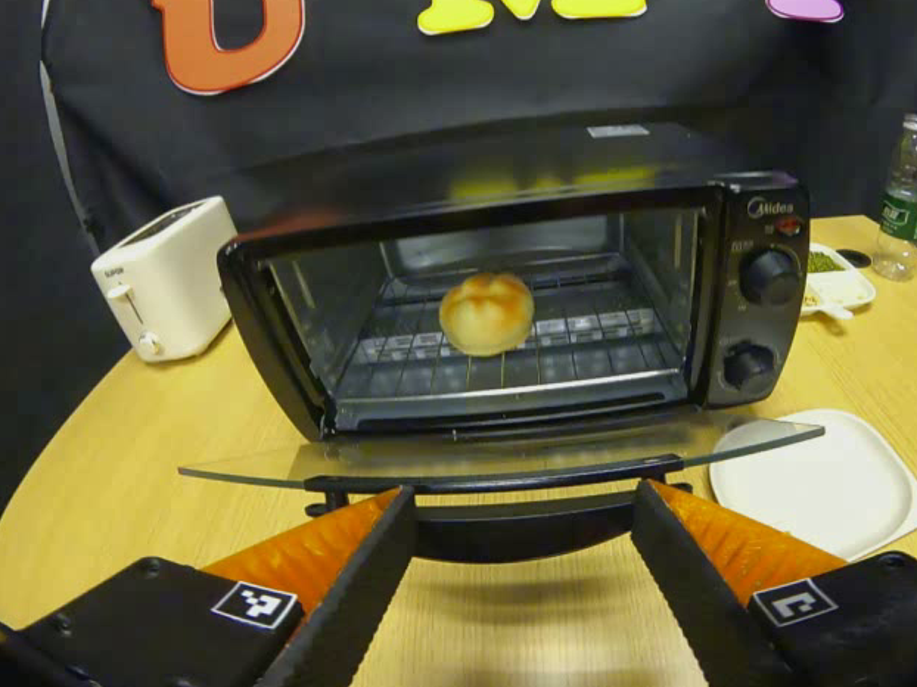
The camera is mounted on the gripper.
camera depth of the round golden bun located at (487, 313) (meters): 0.311
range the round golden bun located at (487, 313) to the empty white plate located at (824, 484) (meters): 0.257
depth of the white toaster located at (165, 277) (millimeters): 387
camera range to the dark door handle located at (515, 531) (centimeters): 13.3
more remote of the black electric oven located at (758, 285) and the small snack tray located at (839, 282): small snack tray
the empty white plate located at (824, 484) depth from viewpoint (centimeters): 22.9
